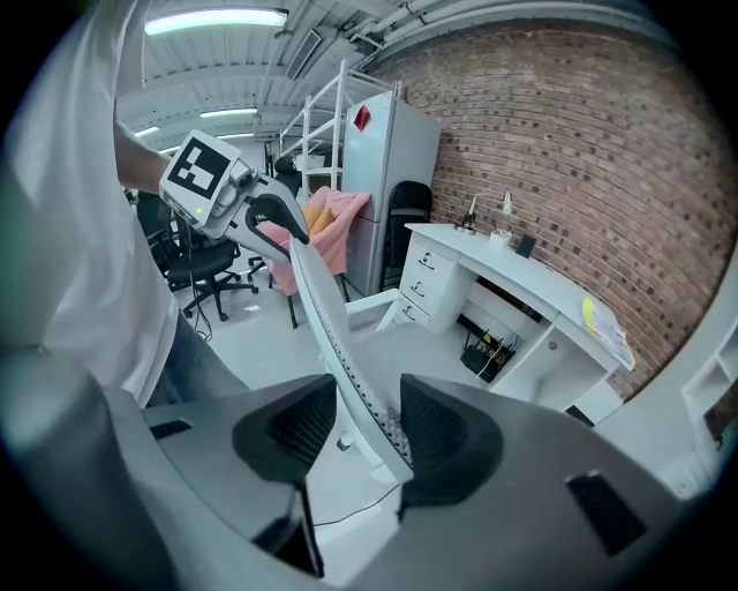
Input: Is the white counter seen at [520, 278] more than 100 cm from where the picture was taken?
Output: No
Input: Is point [498, 284] more than 52 cm from where the picture was taken?
Output: Yes
Input: Is point [266, 166] more than 600 cm from where the picture was taken?
Output: No
Input: Is point [311, 343] more than 300 cm from where the picture was taken?
Output: No
Input: Is point [418, 204] more than 300 cm from where the picture was taken?
Output: No
